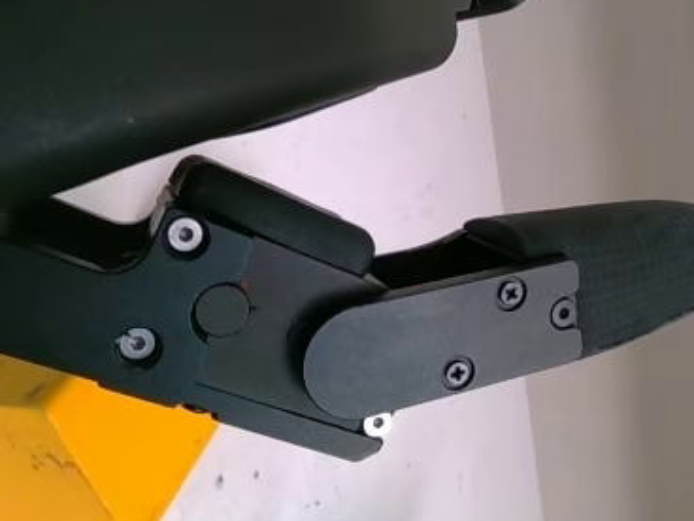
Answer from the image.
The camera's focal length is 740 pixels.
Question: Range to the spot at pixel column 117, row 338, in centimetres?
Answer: The depth is 8.2 cm.

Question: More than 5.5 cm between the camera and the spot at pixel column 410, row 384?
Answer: yes

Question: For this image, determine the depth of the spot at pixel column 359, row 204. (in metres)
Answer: I'd say 0.363 m.

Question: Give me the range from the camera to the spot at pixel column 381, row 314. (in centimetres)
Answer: The spot at pixel column 381, row 314 sits about 8.6 cm away.

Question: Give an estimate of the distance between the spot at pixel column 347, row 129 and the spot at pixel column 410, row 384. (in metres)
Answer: Around 0.274 m.

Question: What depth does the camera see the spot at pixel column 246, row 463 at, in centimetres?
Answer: 28.2 cm, roughly.

